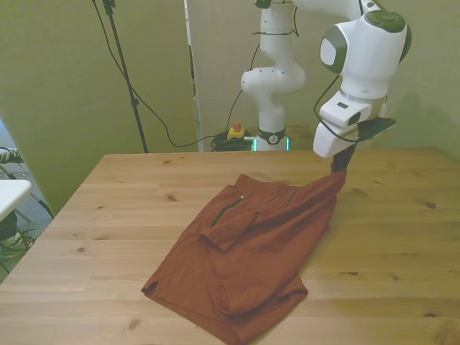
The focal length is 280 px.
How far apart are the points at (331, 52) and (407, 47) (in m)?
0.151
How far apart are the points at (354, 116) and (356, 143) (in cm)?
13.3
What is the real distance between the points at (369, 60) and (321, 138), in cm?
15.8
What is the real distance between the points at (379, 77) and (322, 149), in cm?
16.2
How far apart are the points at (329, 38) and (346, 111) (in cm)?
14.9
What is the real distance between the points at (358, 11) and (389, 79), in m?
0.238
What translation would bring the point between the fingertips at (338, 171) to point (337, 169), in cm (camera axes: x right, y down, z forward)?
-0.8, -0.5, -1.3
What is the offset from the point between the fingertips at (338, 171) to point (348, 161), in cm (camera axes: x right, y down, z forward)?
1.4, -2.4, -2.6
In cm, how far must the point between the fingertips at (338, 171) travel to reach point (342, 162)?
4.7
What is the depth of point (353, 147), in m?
0.649
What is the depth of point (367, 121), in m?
0.575
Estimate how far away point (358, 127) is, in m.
0.599
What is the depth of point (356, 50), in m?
0.496
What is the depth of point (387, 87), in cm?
52.3
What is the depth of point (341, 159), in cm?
65.4
